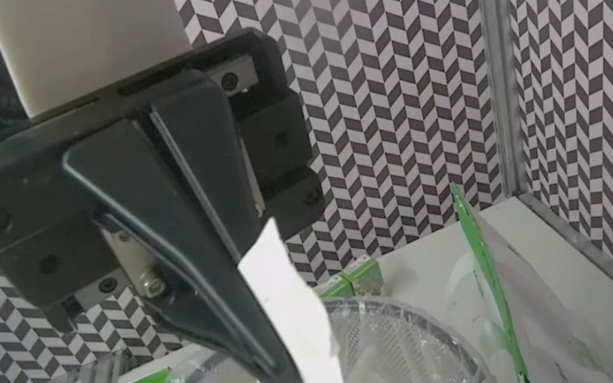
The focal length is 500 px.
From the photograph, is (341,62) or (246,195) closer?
(246,195)

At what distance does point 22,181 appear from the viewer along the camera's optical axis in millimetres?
138

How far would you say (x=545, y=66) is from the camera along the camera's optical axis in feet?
2.17

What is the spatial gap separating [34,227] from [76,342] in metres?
0.76

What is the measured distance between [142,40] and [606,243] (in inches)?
27.03

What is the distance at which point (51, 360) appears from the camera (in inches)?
32.22

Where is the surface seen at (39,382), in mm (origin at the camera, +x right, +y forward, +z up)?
(-431, 833, -288)

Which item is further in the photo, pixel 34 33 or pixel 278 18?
pixel 278 18

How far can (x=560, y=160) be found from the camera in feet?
2.30

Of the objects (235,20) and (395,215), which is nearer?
(235,20)

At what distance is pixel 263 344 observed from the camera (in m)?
0.11

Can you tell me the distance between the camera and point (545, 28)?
2.077 ft

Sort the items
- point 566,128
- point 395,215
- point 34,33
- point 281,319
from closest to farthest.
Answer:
point 281,319, point 34,33, point 566,128, point 395,215

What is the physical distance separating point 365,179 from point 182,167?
2.276 ft

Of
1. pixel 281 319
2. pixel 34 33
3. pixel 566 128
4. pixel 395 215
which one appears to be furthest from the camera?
pixel 395 215

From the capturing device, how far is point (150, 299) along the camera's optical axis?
0.17 meters

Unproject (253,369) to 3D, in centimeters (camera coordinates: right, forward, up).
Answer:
(-1.2, 12.0, -3.9)

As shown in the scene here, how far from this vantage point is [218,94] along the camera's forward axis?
0.465 ft

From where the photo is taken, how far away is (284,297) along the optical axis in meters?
0.11

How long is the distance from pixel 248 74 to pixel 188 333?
0.264 ft

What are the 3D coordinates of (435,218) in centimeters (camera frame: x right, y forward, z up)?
(22.7, 87.6, -4.3)

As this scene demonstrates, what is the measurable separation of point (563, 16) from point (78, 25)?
0.61m
